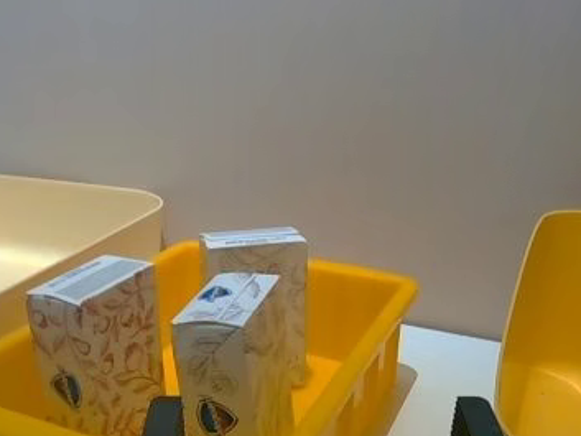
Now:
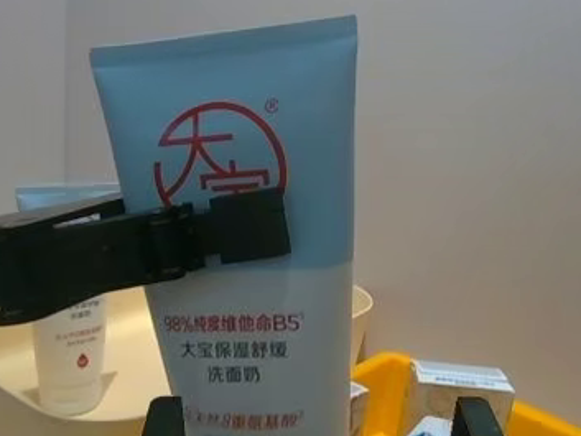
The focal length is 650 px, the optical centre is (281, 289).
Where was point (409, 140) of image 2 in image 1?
[165, 21]
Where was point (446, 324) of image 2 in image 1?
[242, 210]
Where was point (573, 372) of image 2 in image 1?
[367, 228]
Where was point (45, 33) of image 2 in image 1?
out of view
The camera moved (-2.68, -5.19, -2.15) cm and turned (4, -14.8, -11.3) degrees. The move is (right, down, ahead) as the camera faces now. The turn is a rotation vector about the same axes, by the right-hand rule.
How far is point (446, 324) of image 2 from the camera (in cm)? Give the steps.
In image 1: (242, 210)
Lens distortion: small
Without the rotation = (242, 210) rotated by (-4, 14.8, 11.3) degrees = (422, 265)
Parallax in y = 265 - 324 = -59 px
Pixels from centre = 265 - 289 = -24 px
Depth = (focal length * move down - pixels from centre * move ahead) / parallax = (650 * (-5.19) - (-24) * (-2.15)) / (-59) = (-3373.5 - 51.6) / (-59) = -3425.1 / (-59) = 58.1 cm
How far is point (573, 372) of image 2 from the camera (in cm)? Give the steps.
In image 1: (367, 228)
Lens distortion: small
Without the rotation = (367, 228) rotated by (-4, 14.8, 11.3) degrees = (553, 307)
Parallax in y = 307 - 372 = -65 px
Pixels from centre = 307 - 289 = 18 px
Depth = (focal length * move down - pixels from centre * move ahead) / parallax = (650 * (-5.19) - 18 * (-2.15)) / (-65) = (-3373.5 - (-38.7)) / (-65) = -3334.8 / (-65) = 51.3 cm
